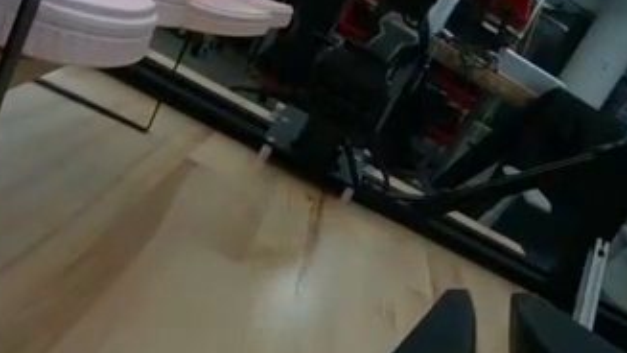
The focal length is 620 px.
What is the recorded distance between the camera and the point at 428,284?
638mm

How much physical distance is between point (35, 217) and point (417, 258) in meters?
0.391

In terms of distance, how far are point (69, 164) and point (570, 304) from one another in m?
0.581

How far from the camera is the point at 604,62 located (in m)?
3.646

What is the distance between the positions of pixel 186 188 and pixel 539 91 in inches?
74.21

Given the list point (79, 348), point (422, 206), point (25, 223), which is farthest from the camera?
point (422, 206)

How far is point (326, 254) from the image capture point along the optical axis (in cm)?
59.0

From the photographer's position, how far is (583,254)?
745 millimetres

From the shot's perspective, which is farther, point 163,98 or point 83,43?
point 163,98

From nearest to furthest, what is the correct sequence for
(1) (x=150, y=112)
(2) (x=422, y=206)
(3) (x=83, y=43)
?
1. (3) (x=83, y=43)
2. (1) (x=150, y=112)
3. (2) (x=422, y=206)

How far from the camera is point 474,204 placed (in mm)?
776

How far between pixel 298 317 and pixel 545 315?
15.54 inches

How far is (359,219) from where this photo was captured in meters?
0.711

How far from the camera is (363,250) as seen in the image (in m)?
0.638

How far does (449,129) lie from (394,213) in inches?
79.21

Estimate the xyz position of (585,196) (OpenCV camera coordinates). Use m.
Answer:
(0.342, 0.024, 0.734)

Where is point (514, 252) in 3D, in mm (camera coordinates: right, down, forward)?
(275, 103, 813)

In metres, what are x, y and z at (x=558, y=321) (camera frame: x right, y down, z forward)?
(0.035, 0.021, 0.084)

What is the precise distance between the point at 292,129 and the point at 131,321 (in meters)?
0.417

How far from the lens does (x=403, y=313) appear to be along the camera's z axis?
0.553m

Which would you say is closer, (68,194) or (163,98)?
(68,194)

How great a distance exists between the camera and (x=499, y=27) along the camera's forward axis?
2660 mm

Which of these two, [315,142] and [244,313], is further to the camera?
[315,142]
